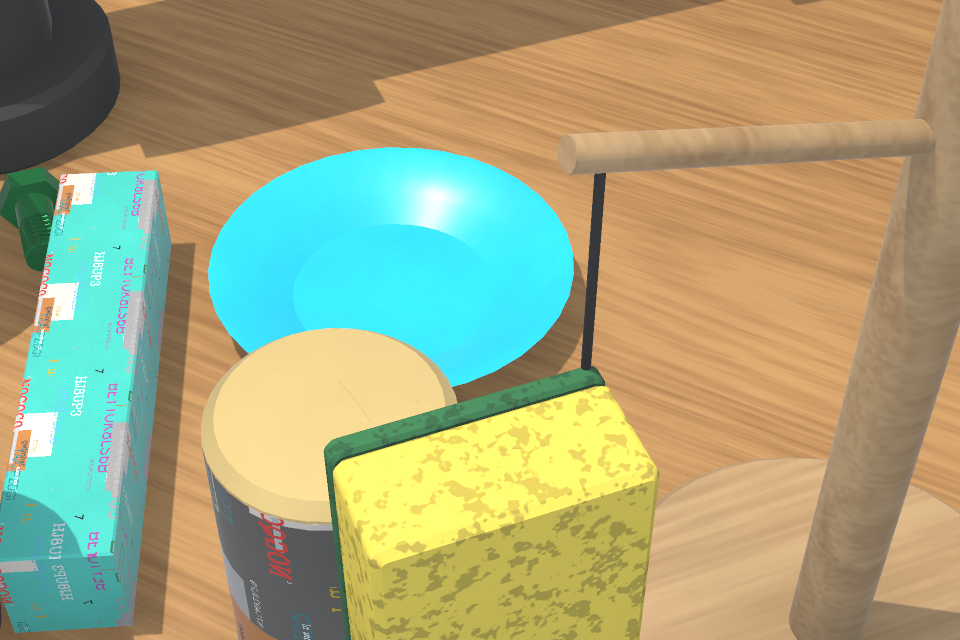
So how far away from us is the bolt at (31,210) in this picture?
Roughly 63.7 centimeters.

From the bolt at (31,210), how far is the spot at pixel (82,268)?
Straight line: 7.0 centimeters.

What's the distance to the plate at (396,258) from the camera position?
64.1 centimeters from the camera.

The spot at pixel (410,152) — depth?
Maybe 66.6 centimeters.

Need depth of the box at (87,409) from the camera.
About 53.1 centimeters.

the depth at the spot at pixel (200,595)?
About 52.6 centimeters from the camera.

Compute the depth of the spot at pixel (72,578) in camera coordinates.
The spot at pixel (72,578) sits about 49.5 centimeters away.

